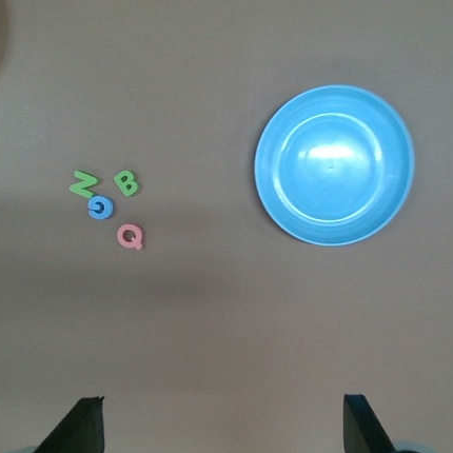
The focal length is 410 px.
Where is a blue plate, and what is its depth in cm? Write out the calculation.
Pixel: (335, 152)
Opposite edges: (334, 85), (334, 244)
Size in the image = 244 - 85 = 159 px
Real size ≈ 19.7 cm
Distance from the camera = focal length × real size / size in the image = 410 × 19.7 / 159 = 50.8 cm
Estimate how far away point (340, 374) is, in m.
0.591
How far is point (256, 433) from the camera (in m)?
0.614
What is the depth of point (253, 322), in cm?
57.8
